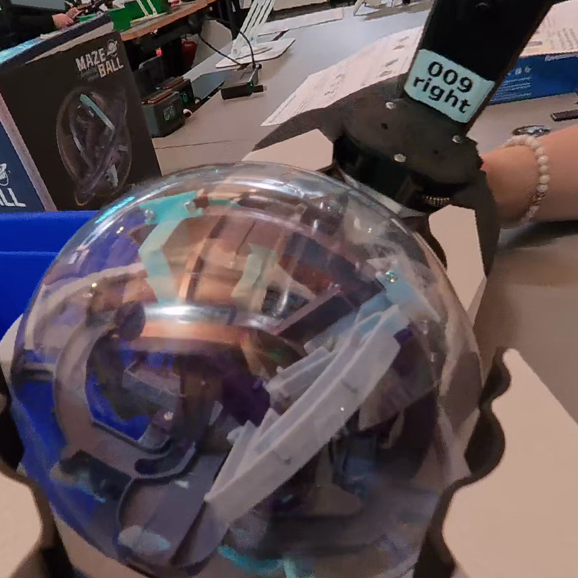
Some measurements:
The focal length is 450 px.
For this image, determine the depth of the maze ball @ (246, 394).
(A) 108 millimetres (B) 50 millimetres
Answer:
A
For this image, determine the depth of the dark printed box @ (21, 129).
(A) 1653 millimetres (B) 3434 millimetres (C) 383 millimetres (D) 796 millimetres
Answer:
C
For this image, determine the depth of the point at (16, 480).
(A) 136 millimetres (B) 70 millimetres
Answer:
B
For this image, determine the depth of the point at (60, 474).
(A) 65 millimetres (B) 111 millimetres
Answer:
B
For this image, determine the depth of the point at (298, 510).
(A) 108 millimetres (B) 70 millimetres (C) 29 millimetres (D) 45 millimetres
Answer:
A
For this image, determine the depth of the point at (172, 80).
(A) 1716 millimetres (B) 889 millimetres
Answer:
B
